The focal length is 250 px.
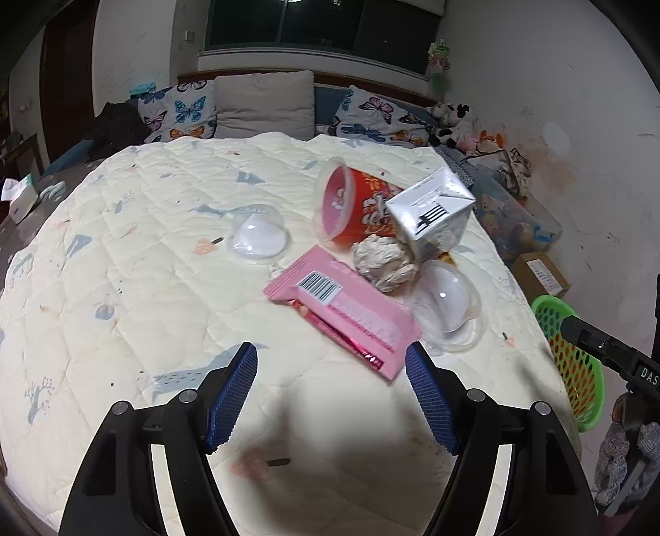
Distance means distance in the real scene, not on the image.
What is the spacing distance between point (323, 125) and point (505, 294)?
4.903 feet

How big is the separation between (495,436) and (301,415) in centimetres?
13.5

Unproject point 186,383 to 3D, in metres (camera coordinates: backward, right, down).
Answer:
(-0.154, -0.105, 0.076)

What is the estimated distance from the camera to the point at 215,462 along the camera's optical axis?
0.401 feet

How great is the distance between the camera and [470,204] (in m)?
0.169

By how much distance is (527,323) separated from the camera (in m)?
0.248

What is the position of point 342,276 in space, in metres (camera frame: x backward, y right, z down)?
(-0.210, 0.011, -0.003)

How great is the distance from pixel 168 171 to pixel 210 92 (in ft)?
4.176

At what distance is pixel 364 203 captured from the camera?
0.236 m

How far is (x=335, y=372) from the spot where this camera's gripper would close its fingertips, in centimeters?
6.4

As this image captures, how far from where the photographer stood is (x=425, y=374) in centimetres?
9.1

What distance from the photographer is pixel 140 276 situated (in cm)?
20.6

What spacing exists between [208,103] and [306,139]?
66.8cm

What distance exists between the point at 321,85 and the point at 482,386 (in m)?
1.836

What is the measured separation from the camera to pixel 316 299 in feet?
0.635

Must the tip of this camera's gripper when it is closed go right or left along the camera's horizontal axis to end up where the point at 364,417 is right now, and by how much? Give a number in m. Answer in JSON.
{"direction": "right", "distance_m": 0.026}

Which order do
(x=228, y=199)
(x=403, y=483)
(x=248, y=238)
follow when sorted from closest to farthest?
(x=403, y=483) < (x=248, y=238) < (x=228, y=199)

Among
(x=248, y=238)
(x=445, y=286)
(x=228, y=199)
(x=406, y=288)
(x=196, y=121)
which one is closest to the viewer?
(x=445, y=286)

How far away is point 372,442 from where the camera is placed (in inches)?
5.91

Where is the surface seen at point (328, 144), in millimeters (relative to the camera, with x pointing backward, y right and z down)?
(-480, -3, -287)

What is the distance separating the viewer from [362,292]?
0.203m

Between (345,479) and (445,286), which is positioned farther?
(445,286)

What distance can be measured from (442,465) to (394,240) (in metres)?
0.191

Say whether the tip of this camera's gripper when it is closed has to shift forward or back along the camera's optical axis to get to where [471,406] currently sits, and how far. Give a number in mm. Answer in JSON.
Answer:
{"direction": "back", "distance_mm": 65}

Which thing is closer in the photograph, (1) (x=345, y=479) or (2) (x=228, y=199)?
(1) (x=345, y=479)

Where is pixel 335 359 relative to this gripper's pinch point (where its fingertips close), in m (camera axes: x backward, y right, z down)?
(-0.061, 0.005, 0.027)

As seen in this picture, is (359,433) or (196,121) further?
(196,121)
